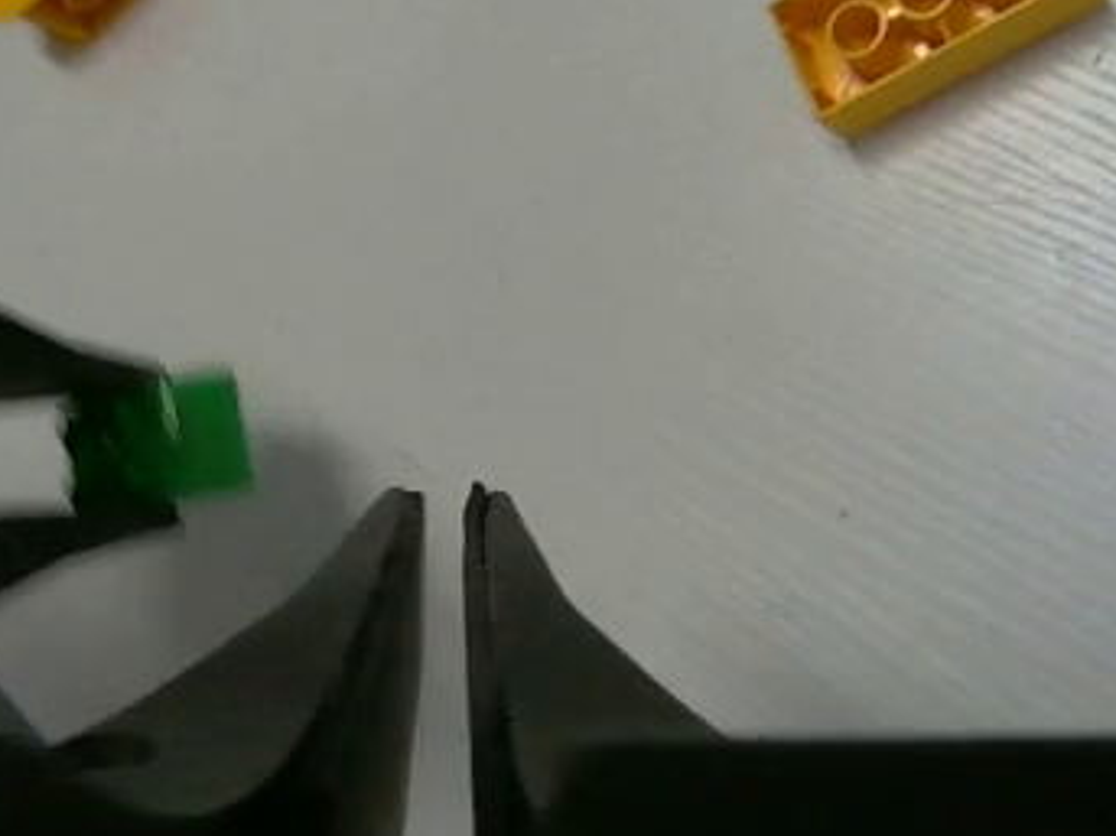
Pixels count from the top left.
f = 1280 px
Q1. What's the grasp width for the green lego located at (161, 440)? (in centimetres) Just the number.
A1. 3.0

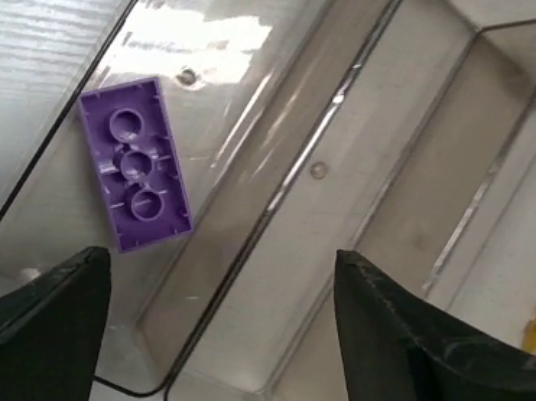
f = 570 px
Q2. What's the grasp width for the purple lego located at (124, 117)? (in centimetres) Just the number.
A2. 3.1

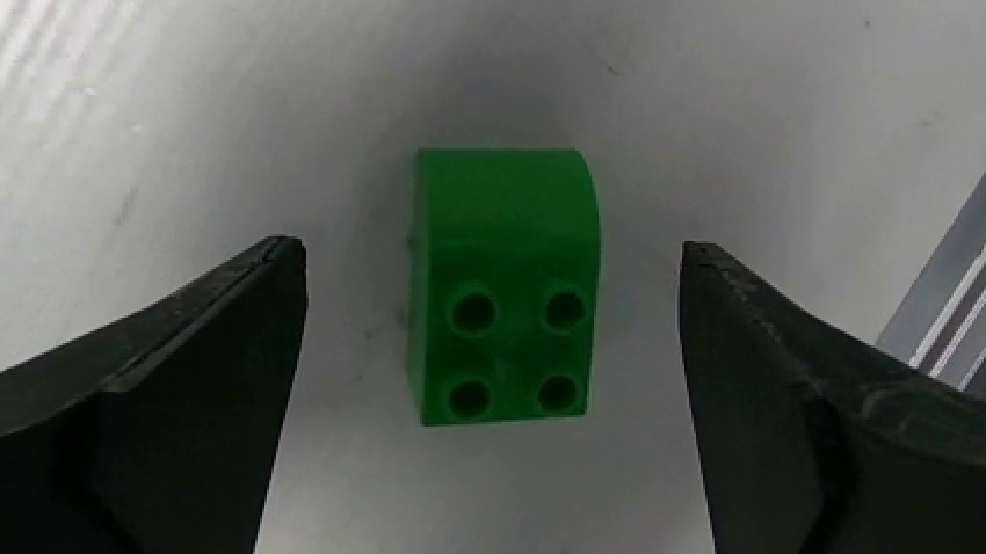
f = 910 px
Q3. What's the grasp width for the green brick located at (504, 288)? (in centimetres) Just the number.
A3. 3.2

